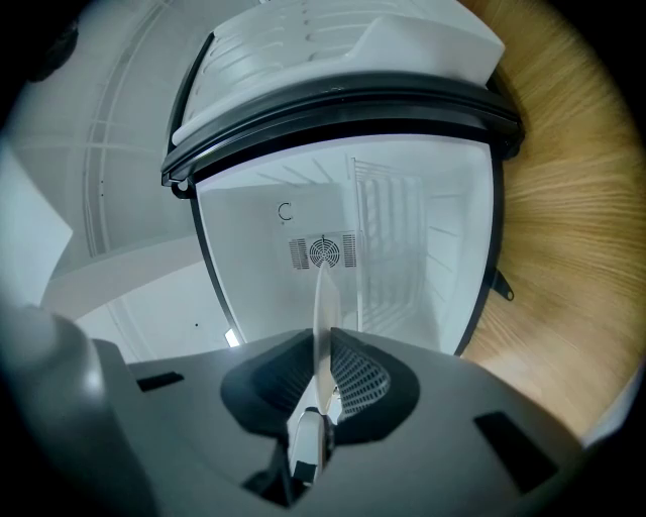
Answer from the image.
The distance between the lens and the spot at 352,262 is three hundred ninety-four millimetres.
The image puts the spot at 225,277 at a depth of two hundred forty-three millimetres.
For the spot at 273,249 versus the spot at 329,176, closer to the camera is the spot at 329,176.
